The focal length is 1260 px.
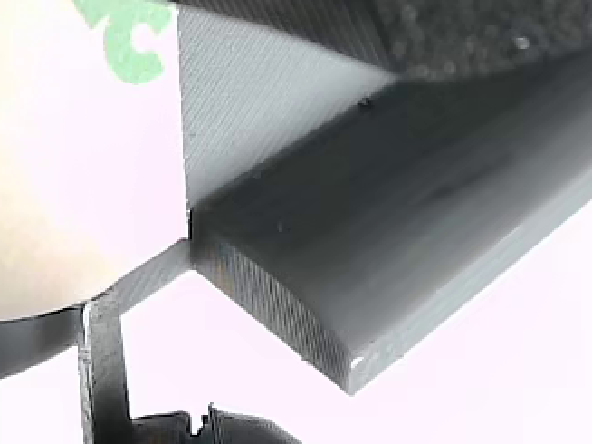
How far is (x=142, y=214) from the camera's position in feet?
0.364

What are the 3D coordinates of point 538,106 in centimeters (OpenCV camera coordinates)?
(2.6, -1.3, 13.5)

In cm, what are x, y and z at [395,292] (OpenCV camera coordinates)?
(0.9, 0.6, 11.4)

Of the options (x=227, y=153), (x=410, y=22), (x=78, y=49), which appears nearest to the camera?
(x=410, y=22)

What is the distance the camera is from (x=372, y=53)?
6.4 cm

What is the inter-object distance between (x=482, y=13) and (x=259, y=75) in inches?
2.14

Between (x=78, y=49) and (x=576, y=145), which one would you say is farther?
(x=576, y=145)

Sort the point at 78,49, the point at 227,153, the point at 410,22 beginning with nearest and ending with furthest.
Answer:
the point at 410,22
the point at 78,49
the point at 227,153

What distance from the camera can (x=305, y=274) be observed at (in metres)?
0.114

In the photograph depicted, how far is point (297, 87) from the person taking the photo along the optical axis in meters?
0.119

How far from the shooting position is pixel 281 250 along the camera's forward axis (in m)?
0.115

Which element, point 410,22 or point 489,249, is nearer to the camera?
point 410,22

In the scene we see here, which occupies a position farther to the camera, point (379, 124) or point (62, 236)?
point (379, 124)

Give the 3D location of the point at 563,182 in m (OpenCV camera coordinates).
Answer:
(0.028, -0.004, 0.128)

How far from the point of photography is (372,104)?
0.131 meters

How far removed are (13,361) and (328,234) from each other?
1.25 inches

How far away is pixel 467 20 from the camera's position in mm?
61

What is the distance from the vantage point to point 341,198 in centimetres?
12.1

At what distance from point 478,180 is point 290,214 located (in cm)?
2.0

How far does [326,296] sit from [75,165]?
1.05 inches

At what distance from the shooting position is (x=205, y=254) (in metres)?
0.120
